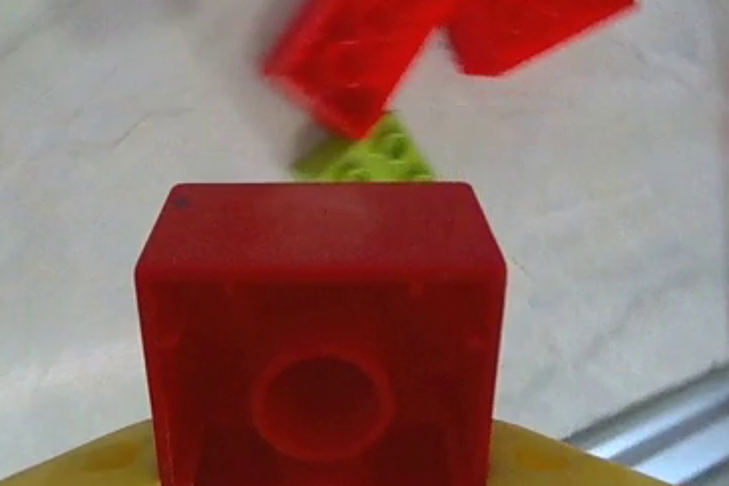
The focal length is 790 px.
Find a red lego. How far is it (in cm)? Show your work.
Position in the image: (321, 319)
Edge pixels: (154, 415), (490, 415)
Size in pixels = 490 - 154 = 336 px
Real size: about 2.9 cm
Depth = focal length * real size / size in pixels = 790 * 2.9 / 336 = 6.8 cm
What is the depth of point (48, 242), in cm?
20.7
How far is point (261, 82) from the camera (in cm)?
22.9
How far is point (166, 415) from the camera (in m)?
0.07
